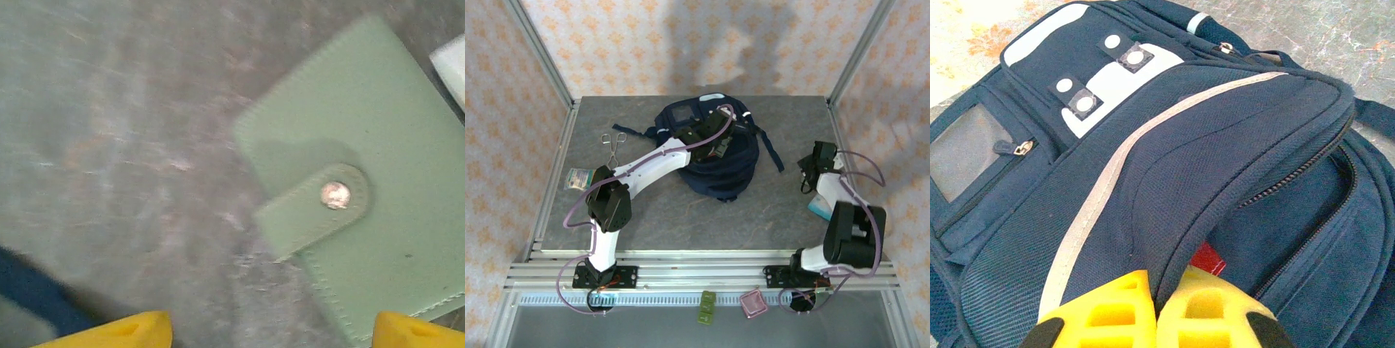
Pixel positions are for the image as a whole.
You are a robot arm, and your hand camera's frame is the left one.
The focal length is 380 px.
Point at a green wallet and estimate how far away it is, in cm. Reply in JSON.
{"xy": [394, 250], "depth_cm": 13.0}
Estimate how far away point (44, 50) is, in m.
0.241
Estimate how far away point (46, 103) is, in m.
0.236
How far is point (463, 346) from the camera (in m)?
0.072
